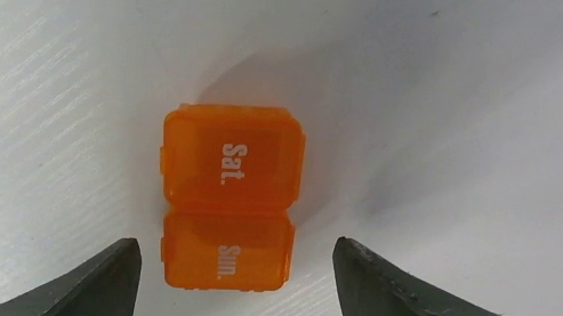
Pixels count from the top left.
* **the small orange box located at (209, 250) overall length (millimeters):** 40
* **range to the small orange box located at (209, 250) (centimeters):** 14
